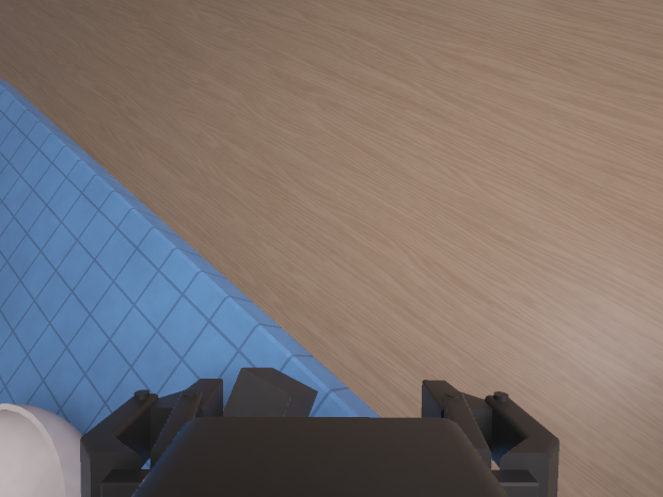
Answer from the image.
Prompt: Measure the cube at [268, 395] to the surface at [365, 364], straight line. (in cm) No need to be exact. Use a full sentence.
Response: The real-world distance between the cube at [268, 395] and the surface at [365, 364] is approximately 71 centimetres.

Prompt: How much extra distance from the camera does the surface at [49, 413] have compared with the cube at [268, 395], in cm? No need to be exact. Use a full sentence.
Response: The additional distance from the camera to the surface at [49, 413], beyond the cube at [268, 395], is 4 centimetres.

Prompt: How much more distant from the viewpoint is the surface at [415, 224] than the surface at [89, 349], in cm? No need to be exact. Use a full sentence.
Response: The front-to-back separation from the surface at [89, 349] back to the surface at [415, 224] is 63 centimetres.

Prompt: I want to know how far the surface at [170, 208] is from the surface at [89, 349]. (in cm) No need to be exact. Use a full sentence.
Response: A string stretched from the surface at [170, 208] to the surface at [89, 349] would measure 100 centimetres.

